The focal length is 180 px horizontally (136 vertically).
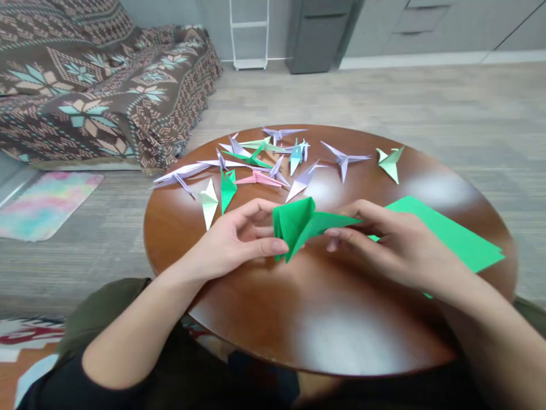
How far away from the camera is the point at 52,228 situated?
90.2 centimetres

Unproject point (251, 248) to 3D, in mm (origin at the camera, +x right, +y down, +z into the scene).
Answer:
(-19, 50, 154)

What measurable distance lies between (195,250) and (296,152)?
0.309 meters

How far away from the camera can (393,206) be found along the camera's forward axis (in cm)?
35.2

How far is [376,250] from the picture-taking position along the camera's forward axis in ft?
0.597

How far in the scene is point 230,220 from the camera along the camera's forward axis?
0.180 meters

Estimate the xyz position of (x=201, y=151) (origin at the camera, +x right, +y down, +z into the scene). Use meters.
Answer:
(-0.170, -0.169, 0.407)

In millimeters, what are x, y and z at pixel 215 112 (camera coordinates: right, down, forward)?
(-576, -1222, 1726)

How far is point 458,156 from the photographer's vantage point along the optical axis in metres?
1.694

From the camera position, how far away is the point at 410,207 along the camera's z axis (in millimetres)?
344

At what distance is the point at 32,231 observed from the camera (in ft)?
2.898

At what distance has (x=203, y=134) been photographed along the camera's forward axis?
154.9cm

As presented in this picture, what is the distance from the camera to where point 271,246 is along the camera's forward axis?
0.503 feet
